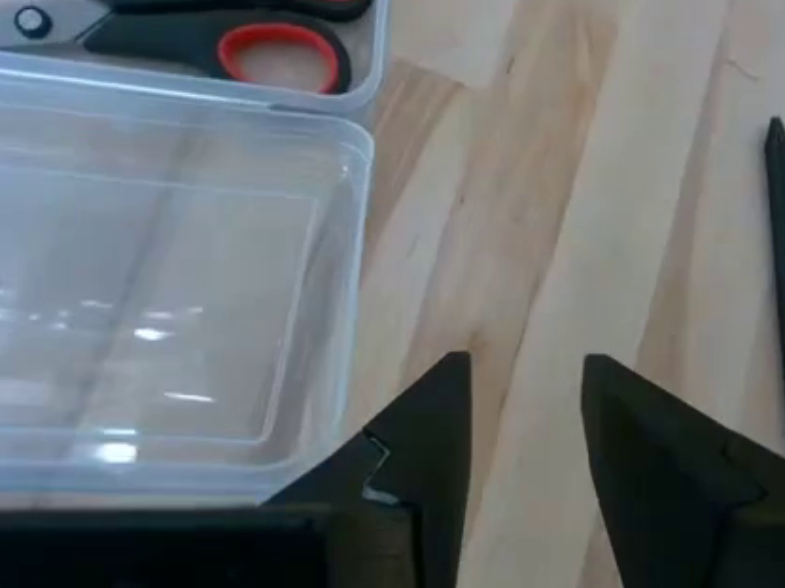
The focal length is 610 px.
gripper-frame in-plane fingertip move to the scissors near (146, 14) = Left by 13 centimeters; up by 7 centimeters.
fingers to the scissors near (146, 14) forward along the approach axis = 14 centimeters.
